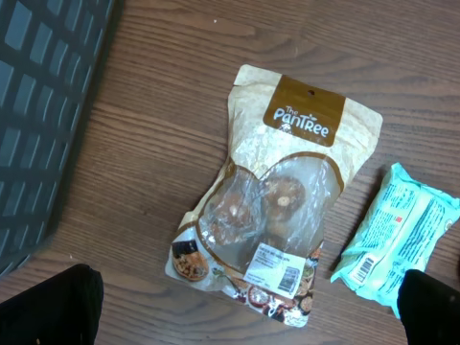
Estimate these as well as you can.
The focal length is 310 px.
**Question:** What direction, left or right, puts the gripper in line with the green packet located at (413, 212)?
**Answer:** Easy: right.

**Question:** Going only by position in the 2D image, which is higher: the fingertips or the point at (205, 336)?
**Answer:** In the 2D image, the fingertips appear higher than the point at (205, 336).

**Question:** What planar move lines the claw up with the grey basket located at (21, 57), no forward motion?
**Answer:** 140 millimeters to the left and 52 millimeters up, roughly.

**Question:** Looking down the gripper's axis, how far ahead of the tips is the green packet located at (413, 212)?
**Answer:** 171 millimeters.

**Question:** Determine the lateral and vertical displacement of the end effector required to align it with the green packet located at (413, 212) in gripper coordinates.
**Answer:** The sideways and vertical offset from the gripper's axis to the green packet located at (413, 212) is 154 millimeters to the right and 86 millimeters down.

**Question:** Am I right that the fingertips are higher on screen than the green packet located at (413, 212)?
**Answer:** No.

